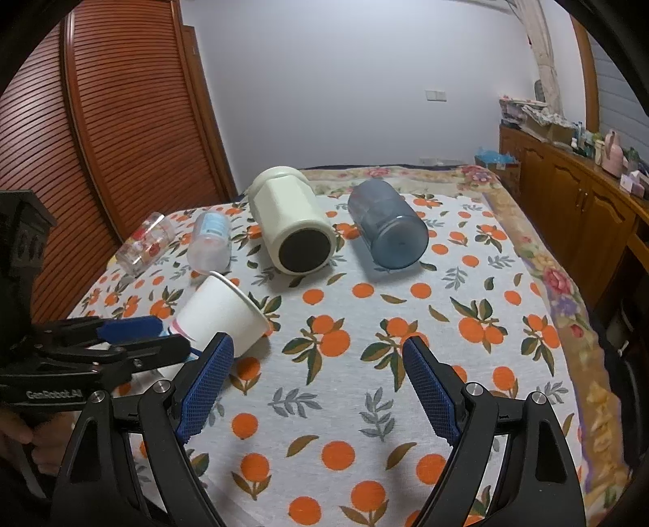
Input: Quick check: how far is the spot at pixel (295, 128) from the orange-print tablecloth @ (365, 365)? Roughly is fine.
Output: About 219 centimetres
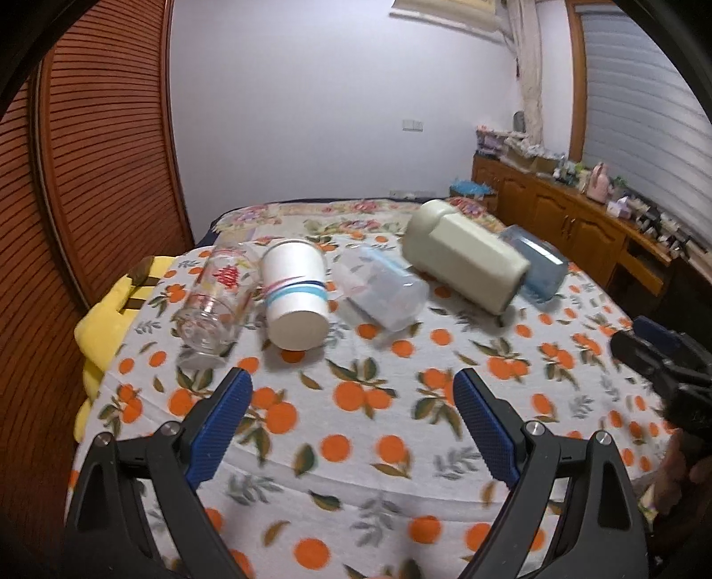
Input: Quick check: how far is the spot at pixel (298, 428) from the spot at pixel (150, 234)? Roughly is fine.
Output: About 97 centimetres
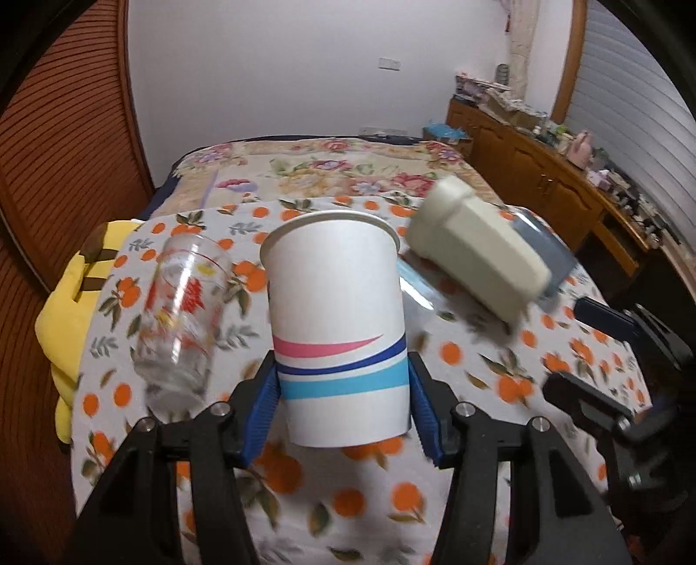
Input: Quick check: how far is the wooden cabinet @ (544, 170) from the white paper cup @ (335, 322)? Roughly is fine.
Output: About 166 centimetres
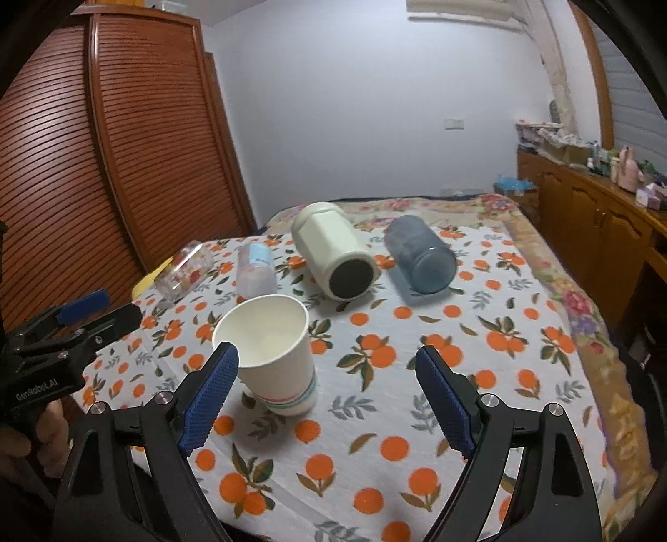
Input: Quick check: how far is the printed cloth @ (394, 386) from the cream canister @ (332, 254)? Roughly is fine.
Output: About 15 centimetres
